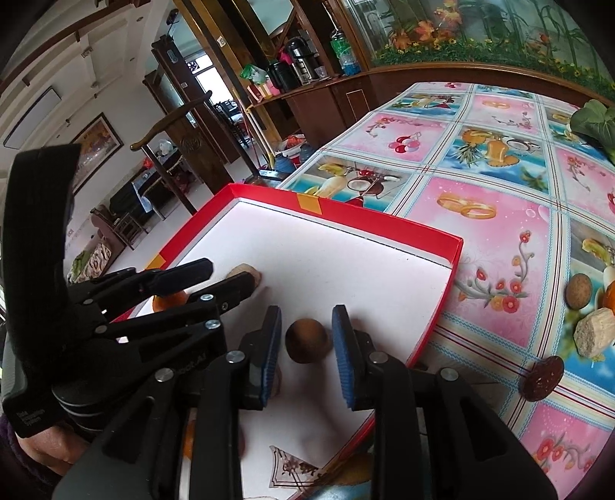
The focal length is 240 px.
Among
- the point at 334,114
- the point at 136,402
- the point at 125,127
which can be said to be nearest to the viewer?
the point at 136,402

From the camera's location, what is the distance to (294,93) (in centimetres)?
127.7

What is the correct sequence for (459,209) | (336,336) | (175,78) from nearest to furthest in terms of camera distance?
(336,336)
(459,209)
(175,78)

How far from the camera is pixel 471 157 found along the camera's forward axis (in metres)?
0.192

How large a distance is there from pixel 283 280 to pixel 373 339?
0.268 feet

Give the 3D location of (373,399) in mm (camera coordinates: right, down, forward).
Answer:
(22, 48, 65)

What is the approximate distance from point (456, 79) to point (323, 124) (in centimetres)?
89.2

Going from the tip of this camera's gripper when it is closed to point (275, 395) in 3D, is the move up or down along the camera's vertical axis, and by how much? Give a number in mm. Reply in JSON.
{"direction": "down", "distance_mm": 45}

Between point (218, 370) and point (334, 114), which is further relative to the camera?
point (334, 114)

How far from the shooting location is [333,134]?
139.0 centimetres

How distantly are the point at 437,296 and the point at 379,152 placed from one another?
0.669 feet

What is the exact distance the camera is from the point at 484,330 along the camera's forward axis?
100mm

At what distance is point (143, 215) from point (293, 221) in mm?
3974

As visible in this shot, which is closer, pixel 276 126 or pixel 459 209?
pixel 459 209

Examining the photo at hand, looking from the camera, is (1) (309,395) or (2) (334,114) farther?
(2) (334,114)

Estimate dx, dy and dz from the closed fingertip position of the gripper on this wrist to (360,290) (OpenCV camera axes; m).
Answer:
(0.034, -0.013, 0.017)

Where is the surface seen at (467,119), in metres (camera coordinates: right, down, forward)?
(0.242, -0.200, 0.246)

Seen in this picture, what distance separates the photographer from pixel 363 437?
0.237 ft

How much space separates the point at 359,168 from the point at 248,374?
239 millimetres

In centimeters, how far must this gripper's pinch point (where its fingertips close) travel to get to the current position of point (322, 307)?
2.2

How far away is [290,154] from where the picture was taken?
5.340ft

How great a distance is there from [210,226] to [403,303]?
23.3cm

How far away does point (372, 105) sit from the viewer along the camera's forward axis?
116.1 centimetres

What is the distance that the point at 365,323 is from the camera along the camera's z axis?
0.131m

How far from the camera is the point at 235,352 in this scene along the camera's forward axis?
0.080m

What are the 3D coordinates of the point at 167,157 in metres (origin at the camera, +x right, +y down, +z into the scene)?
(-2.070, -1.443, 2.905)

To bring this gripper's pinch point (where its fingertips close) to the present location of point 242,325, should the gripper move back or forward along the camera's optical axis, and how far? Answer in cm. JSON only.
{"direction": "forward", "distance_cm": 3.2}
